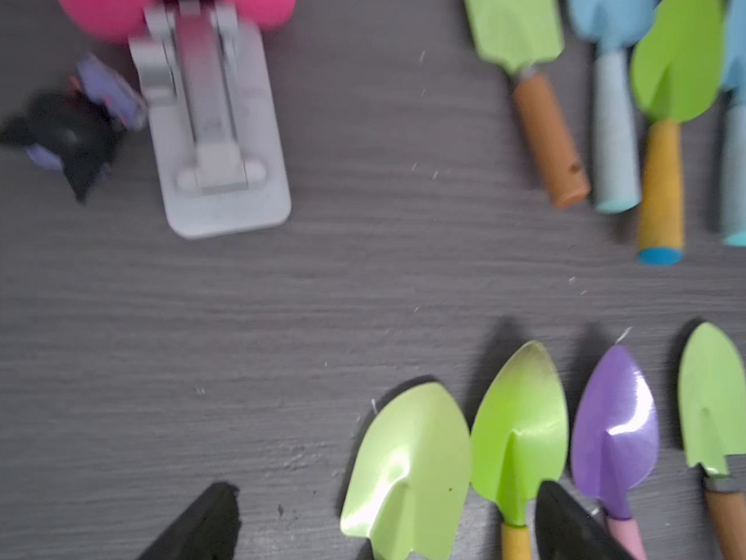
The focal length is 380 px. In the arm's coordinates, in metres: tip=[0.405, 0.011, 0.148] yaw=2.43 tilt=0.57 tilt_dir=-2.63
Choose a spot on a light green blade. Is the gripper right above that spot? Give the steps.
Light green blade: at (414, 461)
Where the gripper would land: (330, 396)
Offset right in the image ~ 0.051 m
Offset up in the image ~ -0.038 m
Image right, in the arm's axes = (cos(yaw), sin(yaw)) = (cos(2.43), sin(2.43)) = (-0.757, 0.653)
Image up, in the arm's axes = (-sin(yaw), cos(yaw)) = (-0.653, -0.757)
Move = offset right * image right + offset up * image up = 0.051 * (-0.757, 0.653) + (-0.038) * (-0.653, -0.757) = (-0.014, 0.062) m
Target = tip + move = (0.405, 0.011) + (-0.014, 0.062) = (0.391, 0.073) m
Distance to move = sqrt((-0.014)**2 + 0.062**2) = 0.064 m
Lined up (within 0.02 m)? 0.064 >= 0.02, so no
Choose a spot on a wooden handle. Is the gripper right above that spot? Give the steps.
Wooden handle: at (550, 142)
Where the gripper would land: (330, 396)
Offset right in the image ~ 0.130 m
Offset up in the image ~ 0.143 m
Image right, in the arm's axes = (cos(yaw), sin(yaw)) = (cos(2.43), sin(2.43)) = (-0.757, 0.653)
Image up, in the arm's axes = (-sin(yaw), cos(yaw)) = (-0.653, -0.757)
Move = offset right * image right + offset up * image up = 0.130 * (-0.757, 0.653) + 0.143 * (-0.653, -0.757) = (-0.192, -0.023) m
Target = tip + move = (0.405, 0.011) + (-0.192, -0.023) = (0.213, -0.012) m
Distance to move = sqrt((-0.192)**2 + (-0.023)**2) = 0.193 m
Lined up (within 0.02 m)? 0.193 >= 0.02, so no
